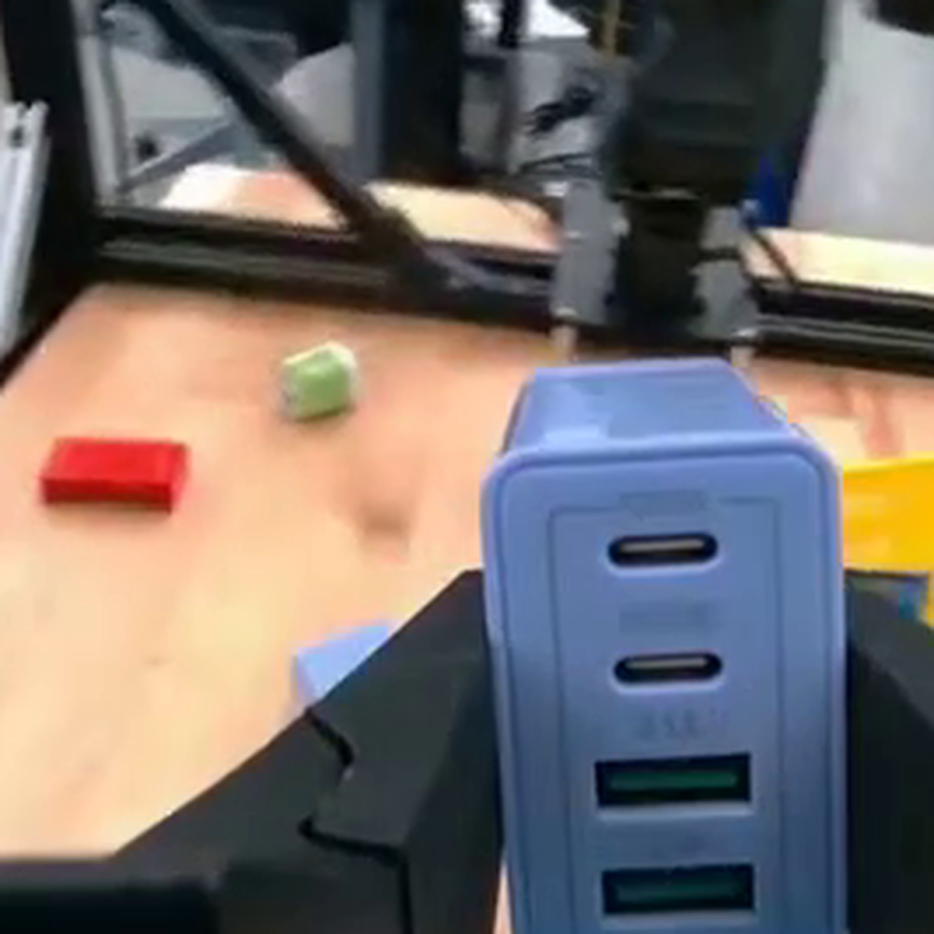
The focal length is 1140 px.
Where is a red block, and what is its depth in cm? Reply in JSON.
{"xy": [99, 470], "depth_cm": 52.8}
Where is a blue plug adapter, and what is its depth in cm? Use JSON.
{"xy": [659, 491], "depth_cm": 8.5}
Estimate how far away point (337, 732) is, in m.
0.07
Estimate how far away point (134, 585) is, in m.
0.49
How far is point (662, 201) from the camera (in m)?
0.67
